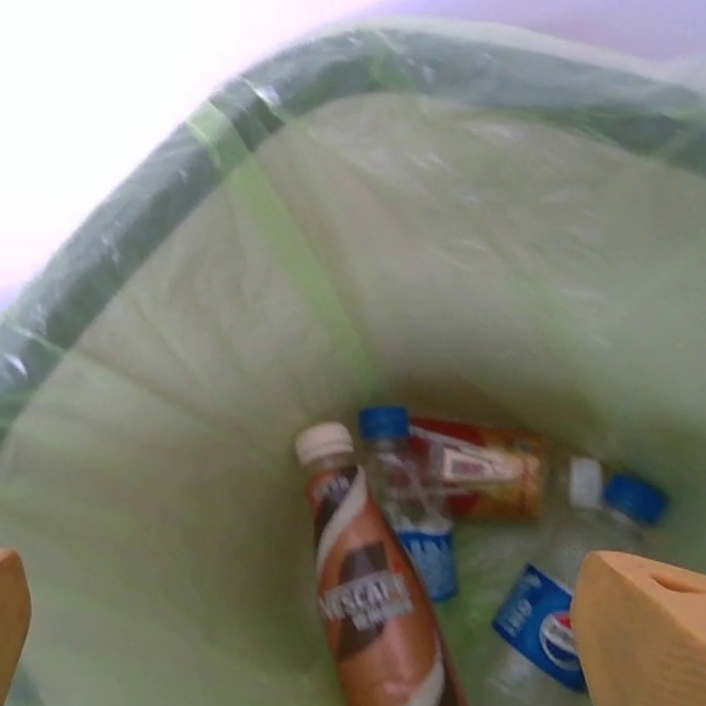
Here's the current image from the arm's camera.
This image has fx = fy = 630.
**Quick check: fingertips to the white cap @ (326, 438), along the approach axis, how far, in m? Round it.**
It's 0.23 m.

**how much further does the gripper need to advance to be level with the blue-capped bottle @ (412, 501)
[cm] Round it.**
That'd be 22 cm.

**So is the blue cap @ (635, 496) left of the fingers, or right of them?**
Right!

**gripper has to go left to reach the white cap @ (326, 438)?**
No.

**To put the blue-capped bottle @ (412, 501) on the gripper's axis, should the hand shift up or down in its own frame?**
The gripper should go down.

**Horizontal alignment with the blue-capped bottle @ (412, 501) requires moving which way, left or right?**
My answer: right.

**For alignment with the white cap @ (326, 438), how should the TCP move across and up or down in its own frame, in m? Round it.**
It's 0.01 m right and 0.13 m down.

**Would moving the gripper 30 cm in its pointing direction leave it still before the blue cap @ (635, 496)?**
No.

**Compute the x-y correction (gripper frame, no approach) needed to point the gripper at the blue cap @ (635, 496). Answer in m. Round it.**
Move 0.19 m right and 0.16 m down.

